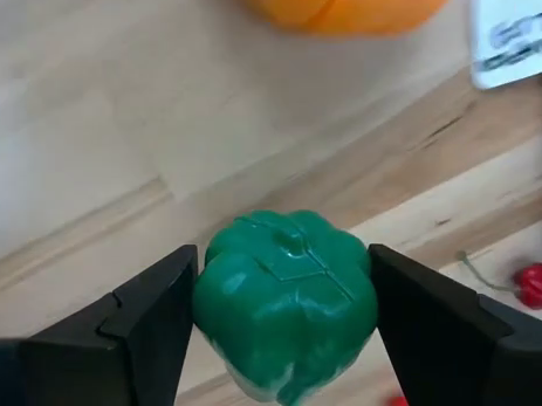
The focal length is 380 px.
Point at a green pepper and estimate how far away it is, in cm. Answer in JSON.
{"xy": [283, 298], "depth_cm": 8.1}
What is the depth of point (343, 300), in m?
0.084
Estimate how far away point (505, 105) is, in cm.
14.0
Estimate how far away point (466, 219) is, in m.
0.165
